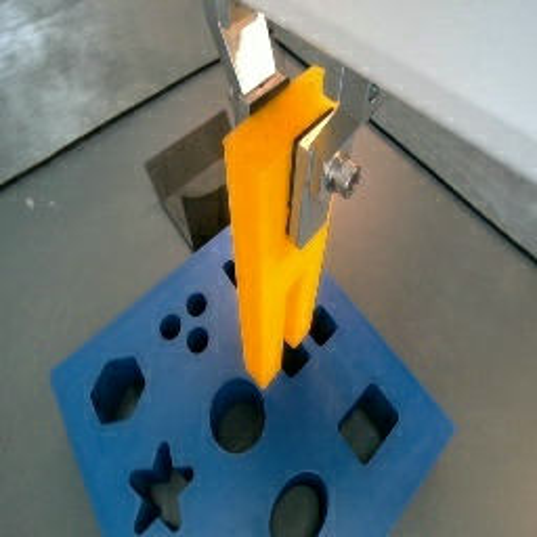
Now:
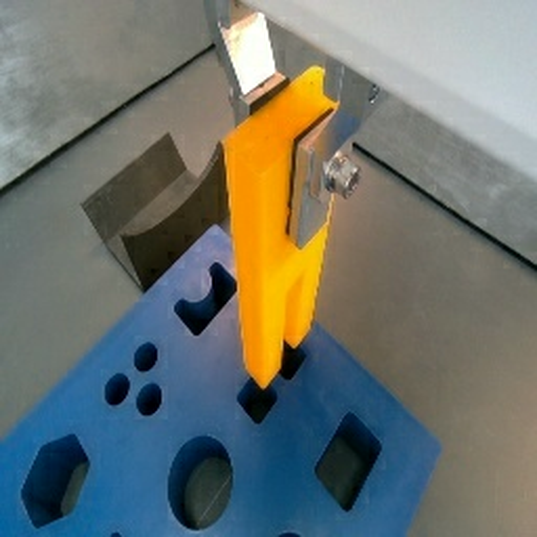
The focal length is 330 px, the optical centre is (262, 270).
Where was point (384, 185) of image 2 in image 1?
[425, 187]
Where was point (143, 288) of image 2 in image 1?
[194, 247]
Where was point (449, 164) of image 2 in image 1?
[492, 176]
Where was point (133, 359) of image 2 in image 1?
[185, 304]
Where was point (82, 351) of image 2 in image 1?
[137, 293]
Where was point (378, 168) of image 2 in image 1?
[420, 170]
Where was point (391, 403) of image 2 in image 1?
[411, 383]
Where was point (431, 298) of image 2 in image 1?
[459, 300]
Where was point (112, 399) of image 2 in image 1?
[166, 334]
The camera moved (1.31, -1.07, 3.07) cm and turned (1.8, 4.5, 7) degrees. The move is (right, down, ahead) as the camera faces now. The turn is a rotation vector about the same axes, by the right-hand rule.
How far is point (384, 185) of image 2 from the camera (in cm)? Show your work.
In image 1: (425, 187)
Lens distortion: small, but non-square pixels can throw off triangulation
Estimated depth ~ 39.8 cm
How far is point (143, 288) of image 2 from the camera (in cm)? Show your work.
In image 1: (194, 247)
Lens distortion: small
With the camera's turn undone = (194, 247) rotated by (-1.8, -4.5, -7) degrees = (165, 267)
Disparity in x = 165 - 143 = 22 px
Pixels from centre = 165 - 262 = -97 px
Depth = (focal length * move right - pixels from centre * move ahead) / disparity = (330 * 1.31 - (-97) * 3.07) / 22 = (432.3 - (-297.79)) / 22 = 730.09 / 22 = 33.2 cm
